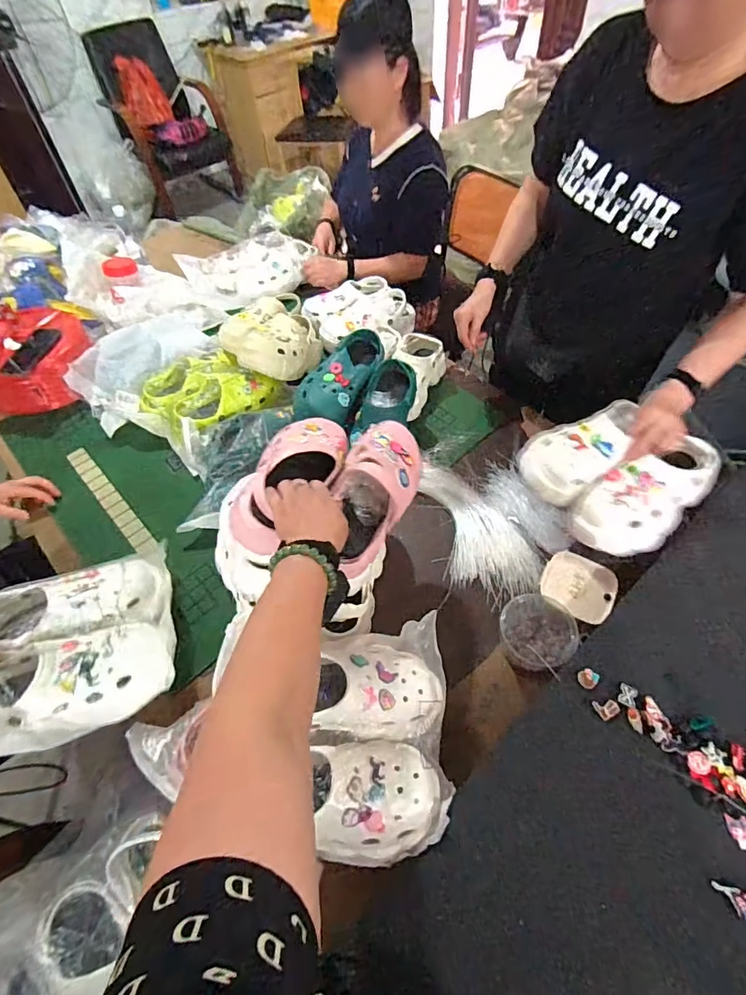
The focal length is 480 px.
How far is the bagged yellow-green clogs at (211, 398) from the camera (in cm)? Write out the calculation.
Edge pixels: (139, 408), (284, 389)
Actual span ~ 32.0 cm
Span in the image = sqrt((284 - 139)**2 + (408 - 389)**2) = 146 px
Depth = focal length * actual span / span in the image = 480 * 32.0 / 146 = 105.2 cm
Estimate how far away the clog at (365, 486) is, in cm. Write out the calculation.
Edge pixels: (415, 440), (341, 569)
Actual span ~ 20.5 cm
Span in the image = sqrt((415 - 341)**2 + (569 - 440)**2) = 149 px
Depth = focal length * actual span / span in the image = 480 * 20.5 / 149 = 66.0 cm
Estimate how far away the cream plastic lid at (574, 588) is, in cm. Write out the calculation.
Edge pixels: (543, 571), (614, 605)
Actual span ~ 13.0 cm
Span in the image = sqrt((614 - 543)**2 + (605 - 571)**2) = 79 px
Depth = focal length * actual span / span in the image = 480 * 13.0 / 79 = 79.0 cm
